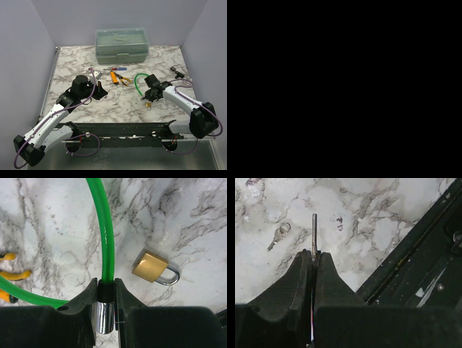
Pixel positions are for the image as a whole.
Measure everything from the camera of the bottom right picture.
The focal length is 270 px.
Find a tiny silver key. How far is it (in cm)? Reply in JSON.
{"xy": [279, 235], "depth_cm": 35.2}
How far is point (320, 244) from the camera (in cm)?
37.4
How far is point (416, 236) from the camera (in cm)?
45.2
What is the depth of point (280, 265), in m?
0.35
